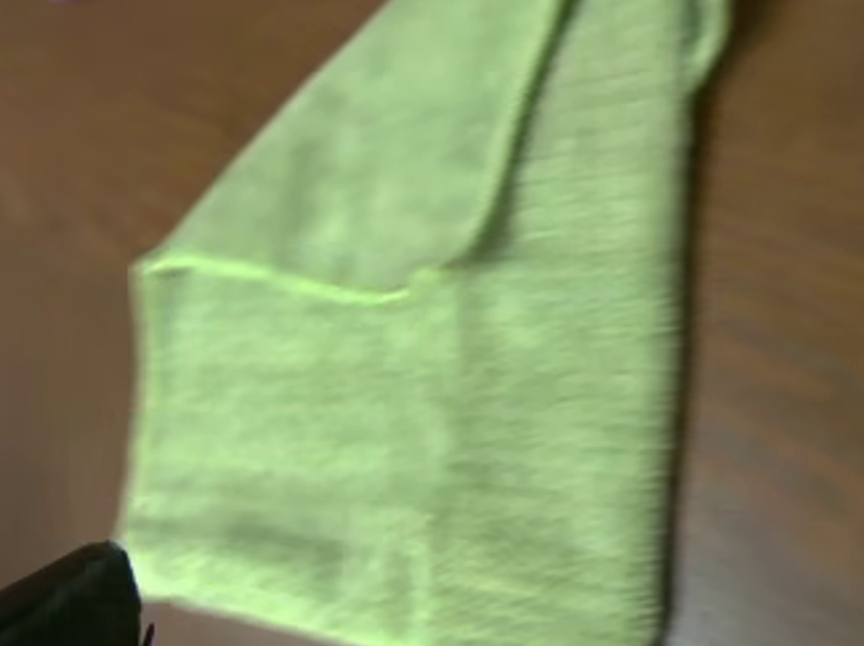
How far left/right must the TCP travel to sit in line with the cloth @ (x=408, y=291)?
47 mm left.
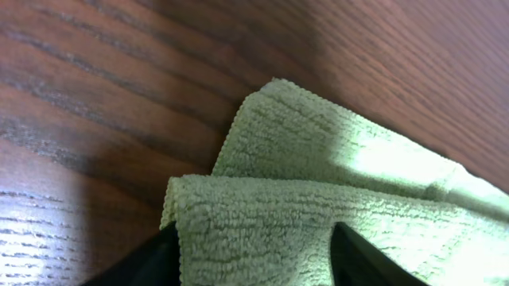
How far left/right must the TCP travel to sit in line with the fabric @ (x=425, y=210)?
92 mm right.
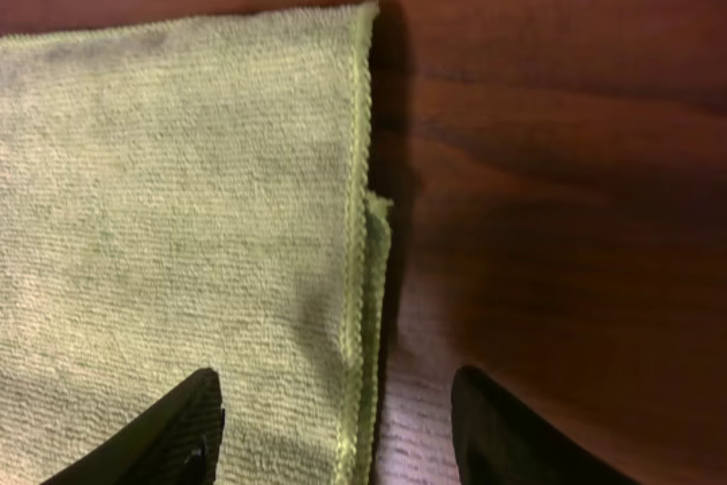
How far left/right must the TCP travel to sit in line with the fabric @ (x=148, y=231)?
56 mm left.
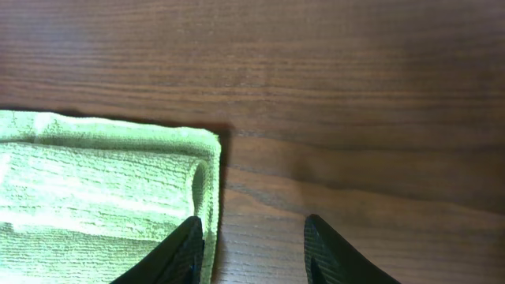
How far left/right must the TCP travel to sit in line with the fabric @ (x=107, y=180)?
94 mm left.
